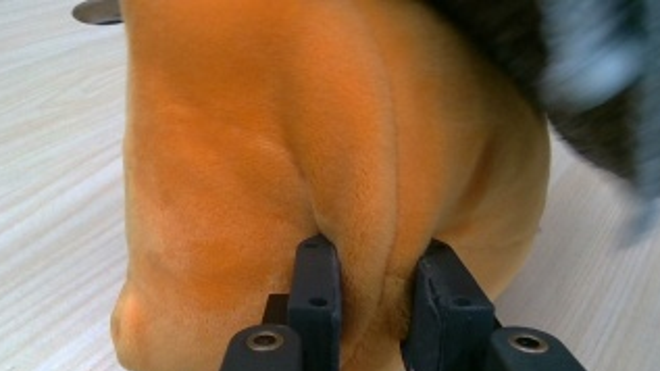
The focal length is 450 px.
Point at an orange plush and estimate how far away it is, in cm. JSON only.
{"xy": [325, 119], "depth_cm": 9.5}
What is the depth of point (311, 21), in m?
0.093
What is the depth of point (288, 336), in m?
0.073
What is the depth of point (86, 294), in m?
0.176
